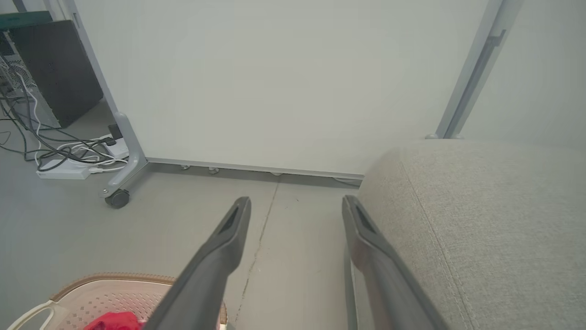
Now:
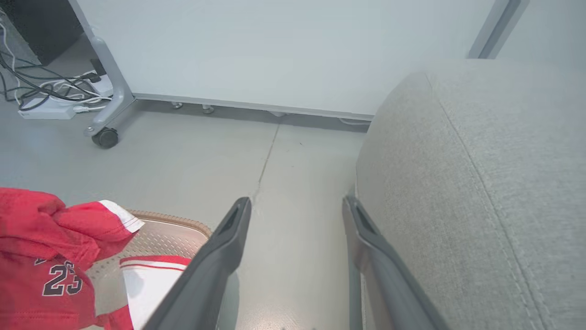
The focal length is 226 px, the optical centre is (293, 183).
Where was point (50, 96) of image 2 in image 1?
[68, 159]
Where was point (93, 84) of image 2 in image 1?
[109, 147]
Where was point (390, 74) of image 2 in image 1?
[374, 141]
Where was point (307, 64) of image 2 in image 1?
[302, 135]
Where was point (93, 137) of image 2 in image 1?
[106, 198]
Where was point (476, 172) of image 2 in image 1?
[438, 244]
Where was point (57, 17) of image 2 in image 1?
[80, 86]
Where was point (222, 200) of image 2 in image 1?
hidden
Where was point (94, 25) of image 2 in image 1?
[119, 103]
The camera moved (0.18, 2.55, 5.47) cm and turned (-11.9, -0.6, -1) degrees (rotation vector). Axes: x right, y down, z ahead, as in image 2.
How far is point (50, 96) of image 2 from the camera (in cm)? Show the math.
Same point in image 1: (68, 159)
Lens distortion: too large to triangulate
Depth by eye ≈ 79.8 cm
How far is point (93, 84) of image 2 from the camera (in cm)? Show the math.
Same point in image 1: (109, 147)
Lens distortion: too large to triangulate
Depth by eye ≈ 86.0 cm
